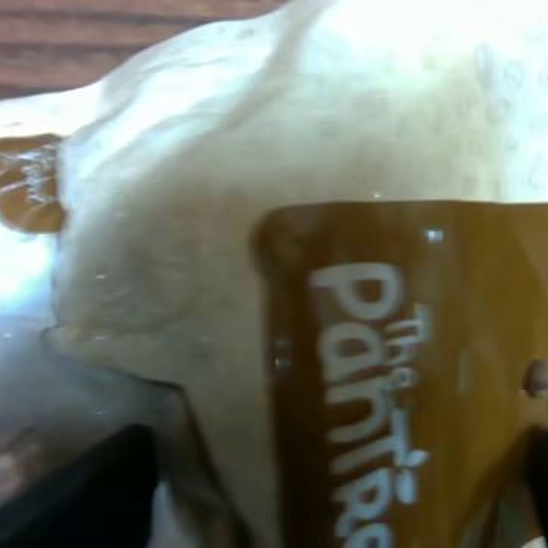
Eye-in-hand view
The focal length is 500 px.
**Question:** how much further forward from the jaw tips to the snack bag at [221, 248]
Round it. Use a full sentence.
**Answer:** In the gripper's forward direction, the gap from the tips to the snack bag measures 1 cm.

**Question:** Distance and direction, both horizontal and vertical, from the gripper's aim to the snack bag? Round it. Use a full sentence.
**Answer:** Relative to where the gripper currently aims, the snack bag lies 2 cm to the left and 4 cm up.

